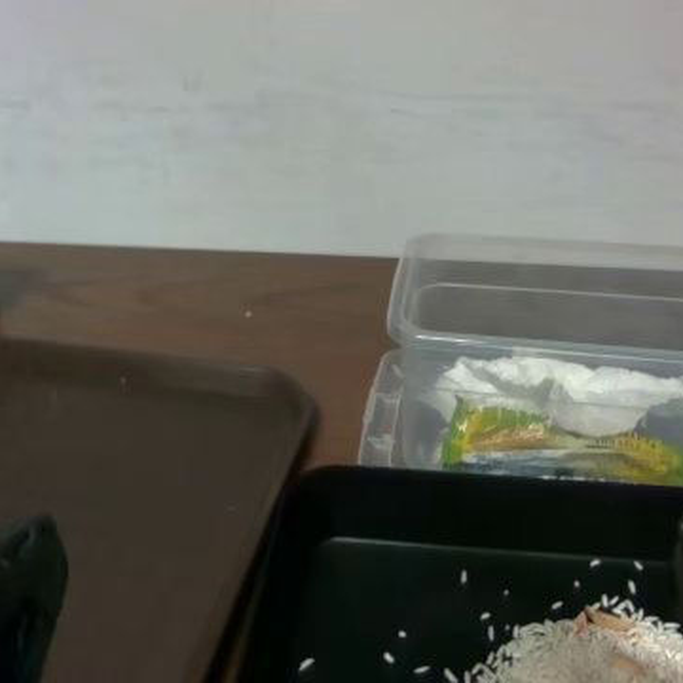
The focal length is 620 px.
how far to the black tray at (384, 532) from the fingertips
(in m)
Roughly 0.221 m

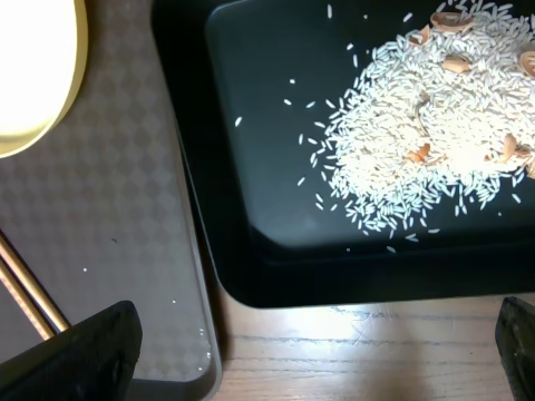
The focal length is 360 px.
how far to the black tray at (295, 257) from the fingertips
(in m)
Roughly 0.153 m

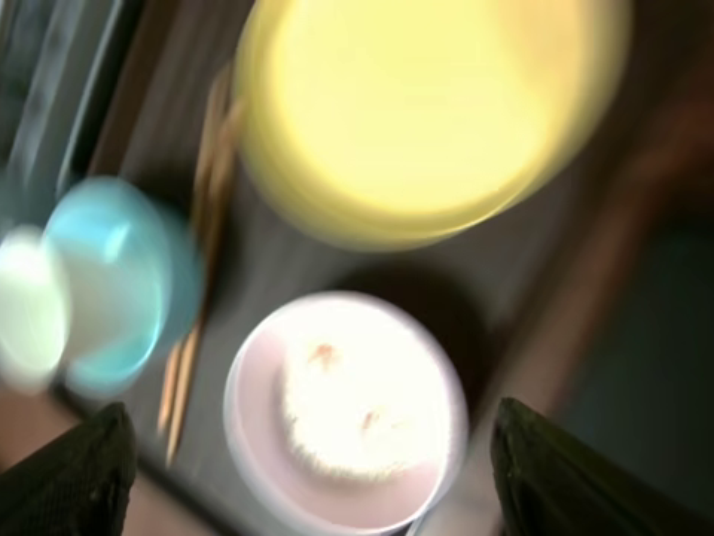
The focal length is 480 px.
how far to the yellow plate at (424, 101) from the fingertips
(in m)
Roughly 0.220 m

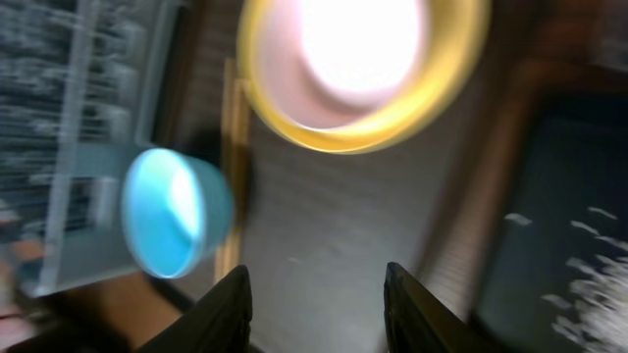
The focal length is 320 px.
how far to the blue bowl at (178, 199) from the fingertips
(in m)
Roughly 0.294 m

